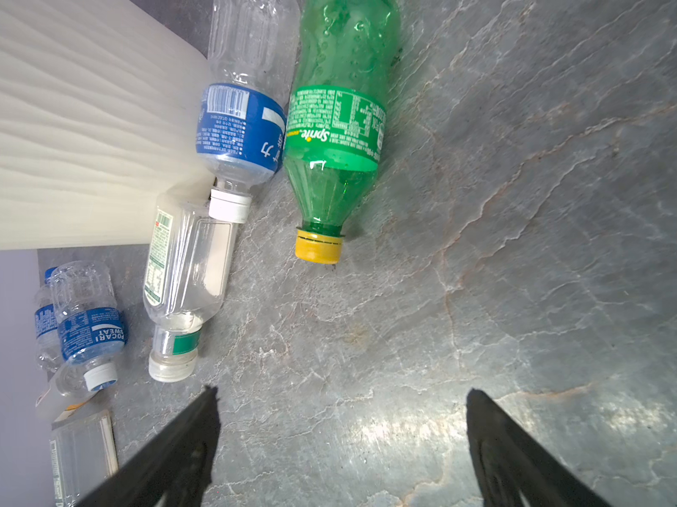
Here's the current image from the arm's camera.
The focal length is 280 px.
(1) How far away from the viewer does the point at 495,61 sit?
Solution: I'd say 16.0 centimetres.
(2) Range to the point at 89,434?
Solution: The depth is 41.4 centimetres.
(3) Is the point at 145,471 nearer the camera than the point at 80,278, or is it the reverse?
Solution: The point at 145,471 is closer to the camera.
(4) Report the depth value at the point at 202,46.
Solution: Approximately 31.3 centimetres.
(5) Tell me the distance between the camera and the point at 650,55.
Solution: It's roughly 12.6 centimetres from the lens.
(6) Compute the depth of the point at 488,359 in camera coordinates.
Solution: Around 16.5 centimetres.
